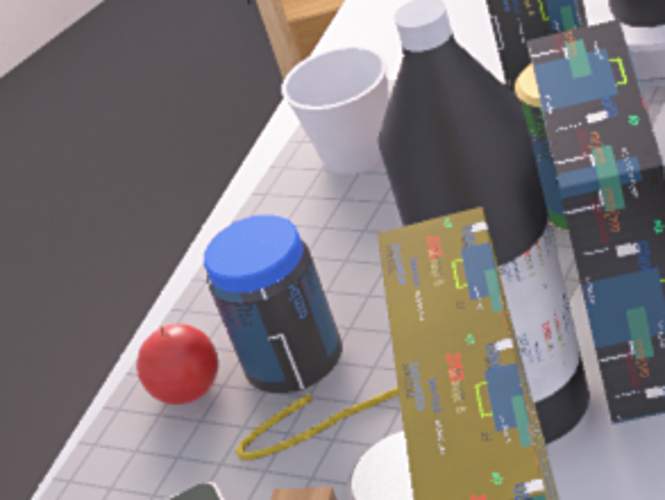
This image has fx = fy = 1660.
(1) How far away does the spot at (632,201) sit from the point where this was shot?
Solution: 0.97 meters
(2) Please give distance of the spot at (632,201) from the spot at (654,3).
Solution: 0.43 meters
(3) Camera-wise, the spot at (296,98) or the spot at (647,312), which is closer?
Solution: The spot at (647,312)
